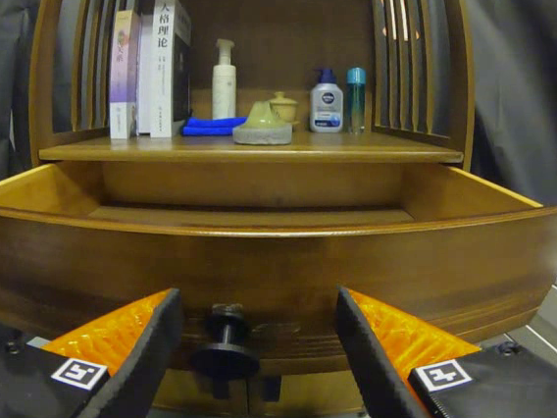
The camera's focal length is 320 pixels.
From the viewpoint of this photo, the spot at (265, 31) is 22.9 in away.
The spot at (16, 70) appears at a camera distance of 25.2 in.
The vector from the spot at (335, 115) to the spot at (16, 70) has a length of 37.4 in.
Comparing the spot at (406, 10) with the spot at (371, 156), the object at greater depth is the spot at (406, 10).
Between the spot at (335, 115) and the spot at (92, 341), the one that comes first in depth is the spot at (92, 341).
